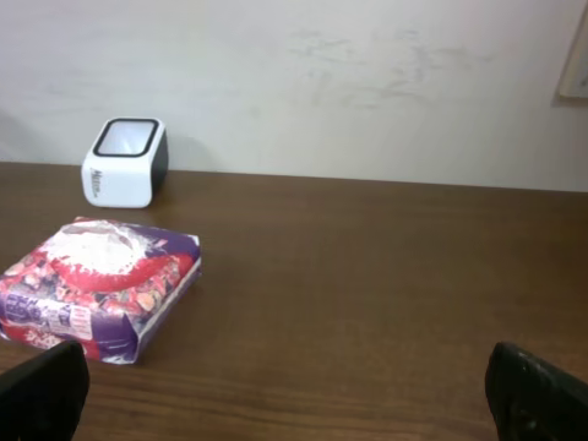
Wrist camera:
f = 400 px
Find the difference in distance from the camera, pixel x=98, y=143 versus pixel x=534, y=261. 7.7 cm farther.
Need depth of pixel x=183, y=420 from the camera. It's about 26.7 cm away.
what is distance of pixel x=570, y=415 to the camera Depth: 6.9 cm.
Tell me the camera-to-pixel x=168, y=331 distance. Roughly 33.6 cm.
